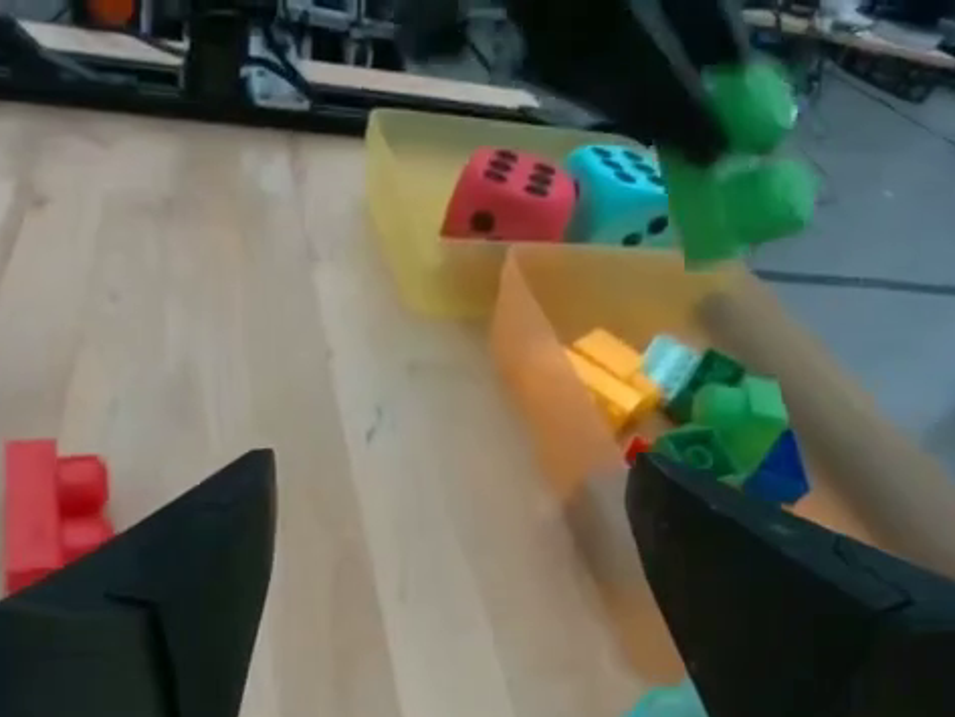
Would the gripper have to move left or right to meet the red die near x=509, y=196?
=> right
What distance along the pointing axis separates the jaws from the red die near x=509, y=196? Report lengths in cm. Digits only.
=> 34.0
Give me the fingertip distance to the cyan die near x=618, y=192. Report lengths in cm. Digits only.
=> 40.9
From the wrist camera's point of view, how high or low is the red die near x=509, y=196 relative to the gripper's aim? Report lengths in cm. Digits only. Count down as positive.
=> -1.0
